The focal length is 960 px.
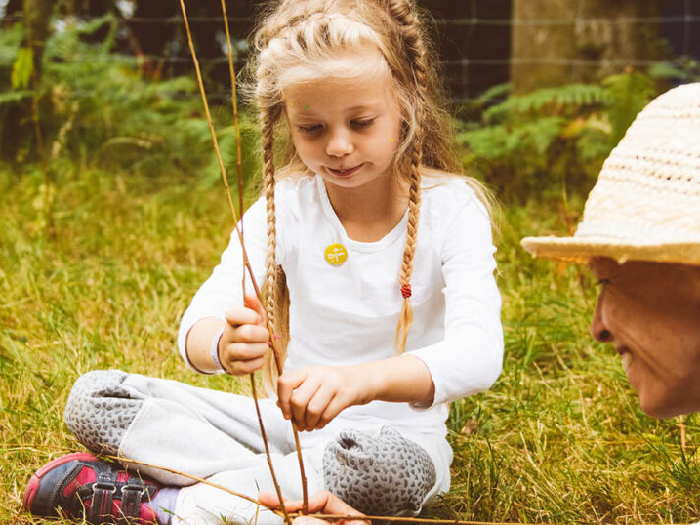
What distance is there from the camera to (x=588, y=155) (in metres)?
4.21

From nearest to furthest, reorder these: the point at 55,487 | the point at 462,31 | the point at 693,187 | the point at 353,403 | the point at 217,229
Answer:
1. the point at 693,187
2. the point at 353,403
3. the point at 55,487
4. the point at 217,229
5. the point at 462,31

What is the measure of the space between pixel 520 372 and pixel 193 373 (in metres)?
0.96

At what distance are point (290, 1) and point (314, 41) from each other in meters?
0.25

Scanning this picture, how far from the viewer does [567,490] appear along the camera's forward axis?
7.09 feet

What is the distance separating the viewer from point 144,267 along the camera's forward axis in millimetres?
3701

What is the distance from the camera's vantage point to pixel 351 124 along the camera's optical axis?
1.99 metres

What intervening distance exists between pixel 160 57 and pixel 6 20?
3.93 feet

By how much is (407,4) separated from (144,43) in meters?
5.44

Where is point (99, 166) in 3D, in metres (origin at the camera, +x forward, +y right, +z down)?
(4.95, -1.28, -0.49)

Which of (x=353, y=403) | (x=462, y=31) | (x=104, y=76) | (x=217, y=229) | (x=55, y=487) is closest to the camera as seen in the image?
(x=353, y=403)

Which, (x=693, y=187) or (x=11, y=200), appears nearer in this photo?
(x=693, y=187)

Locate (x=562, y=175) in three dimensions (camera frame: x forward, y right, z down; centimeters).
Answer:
(435, 97, -40)

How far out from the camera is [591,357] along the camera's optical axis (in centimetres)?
286

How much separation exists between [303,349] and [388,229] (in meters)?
0.35

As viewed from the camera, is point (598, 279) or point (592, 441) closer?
point (598, 279)

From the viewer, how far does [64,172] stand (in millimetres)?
4536

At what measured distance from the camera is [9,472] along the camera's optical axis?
2.22 metres

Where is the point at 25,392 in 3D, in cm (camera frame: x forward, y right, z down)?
(256, -86, 35)

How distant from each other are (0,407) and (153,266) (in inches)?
47.7

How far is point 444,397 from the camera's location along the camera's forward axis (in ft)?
6.01

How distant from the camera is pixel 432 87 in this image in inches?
88.5

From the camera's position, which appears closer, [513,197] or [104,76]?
[513,197]
